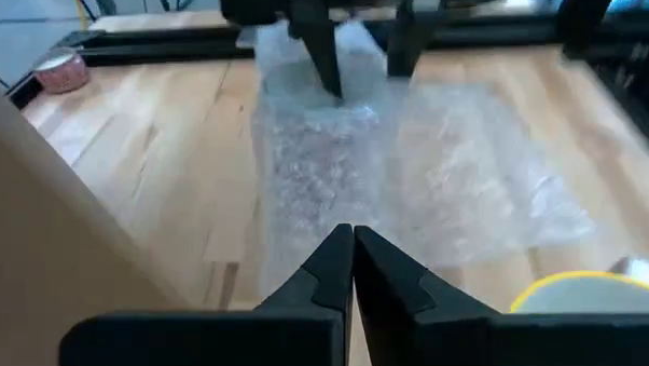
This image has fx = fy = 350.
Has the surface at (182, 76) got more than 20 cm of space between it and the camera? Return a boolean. true
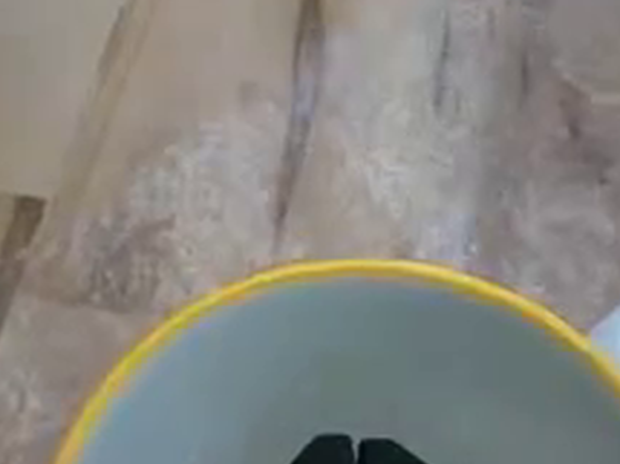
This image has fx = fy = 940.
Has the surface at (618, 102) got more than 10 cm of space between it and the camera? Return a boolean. true
